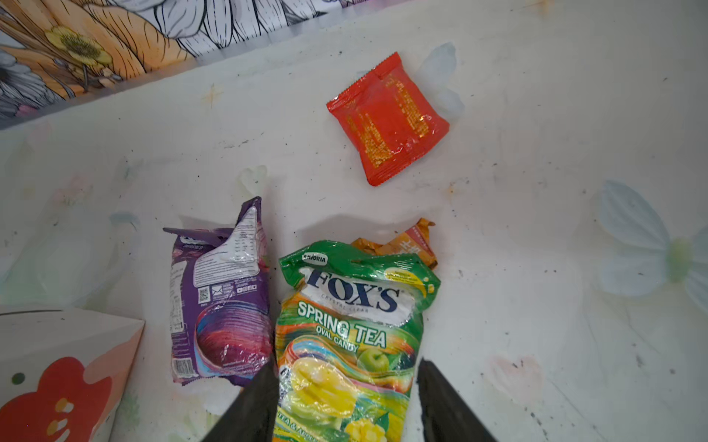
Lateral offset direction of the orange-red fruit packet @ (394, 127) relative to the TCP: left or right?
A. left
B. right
B
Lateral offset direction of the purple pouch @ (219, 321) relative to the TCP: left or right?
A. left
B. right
A
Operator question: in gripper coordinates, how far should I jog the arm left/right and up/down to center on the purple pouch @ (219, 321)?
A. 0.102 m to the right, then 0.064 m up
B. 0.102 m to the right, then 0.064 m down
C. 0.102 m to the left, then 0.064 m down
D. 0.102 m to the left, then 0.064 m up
C
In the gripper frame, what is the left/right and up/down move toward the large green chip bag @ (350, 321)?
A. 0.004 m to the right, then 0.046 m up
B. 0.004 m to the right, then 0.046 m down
B
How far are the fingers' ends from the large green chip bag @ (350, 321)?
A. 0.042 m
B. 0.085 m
B
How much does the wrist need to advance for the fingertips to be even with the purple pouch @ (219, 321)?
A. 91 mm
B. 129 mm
A
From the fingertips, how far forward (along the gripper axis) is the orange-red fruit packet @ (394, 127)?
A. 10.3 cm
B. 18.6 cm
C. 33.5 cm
B
